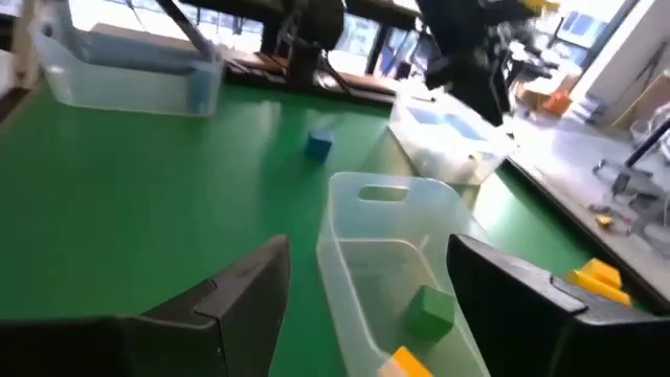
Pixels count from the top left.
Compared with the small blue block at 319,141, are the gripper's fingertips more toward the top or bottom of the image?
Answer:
Bottom.
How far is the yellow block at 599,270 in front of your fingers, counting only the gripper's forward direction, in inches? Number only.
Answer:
9.8
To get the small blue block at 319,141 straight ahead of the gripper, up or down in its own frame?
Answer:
down
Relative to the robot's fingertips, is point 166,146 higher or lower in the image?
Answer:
Higher.
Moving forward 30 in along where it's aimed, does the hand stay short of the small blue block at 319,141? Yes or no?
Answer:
No.
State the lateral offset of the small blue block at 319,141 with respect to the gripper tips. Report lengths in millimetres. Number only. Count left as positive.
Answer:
+41
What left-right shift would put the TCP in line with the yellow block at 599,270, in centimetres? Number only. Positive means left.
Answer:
-29.5
